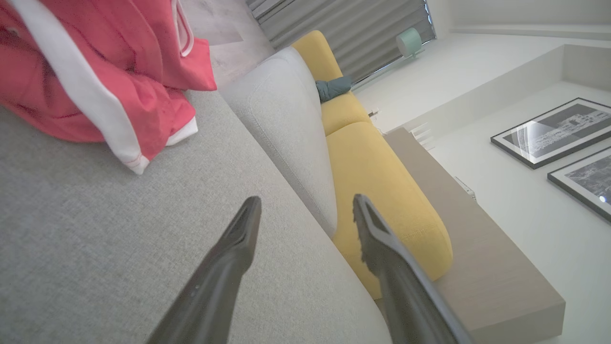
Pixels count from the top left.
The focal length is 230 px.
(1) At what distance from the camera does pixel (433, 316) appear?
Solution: 5.5 centimetres
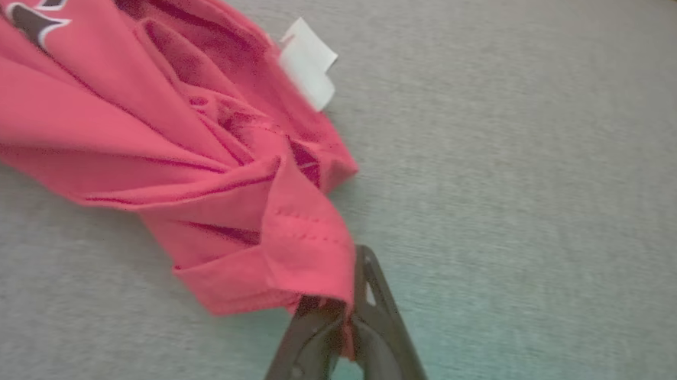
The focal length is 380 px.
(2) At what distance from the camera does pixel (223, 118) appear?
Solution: 14.4 centimetres
